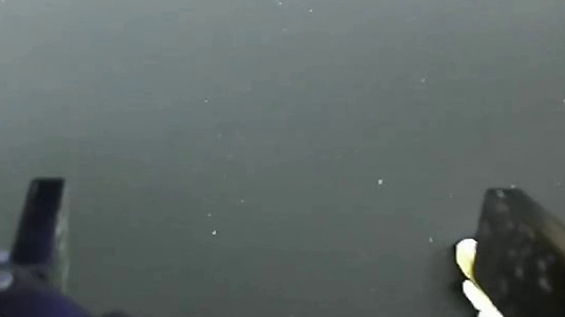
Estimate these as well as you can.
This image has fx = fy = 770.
Q1. Length of the straight line joining the point at [504, 287] and the point at [169, 115]?
(1) 20.7 cm
(2) 35.4 cm
A1. 2

Q2. Is the point at [504, 287] farther from the camera than the point at [342, 297], or is it the other way around?
(1) the point at [504, 287]
(2) the point at [342, 297]
A2. 2

Q3. Looking at this photo, what's the depth of the point at [431, 175]?
(1) 116.8 cm
(2) 56.6 cm
(3) 498.4 cm
(4) 241.3 cm
A3. 2

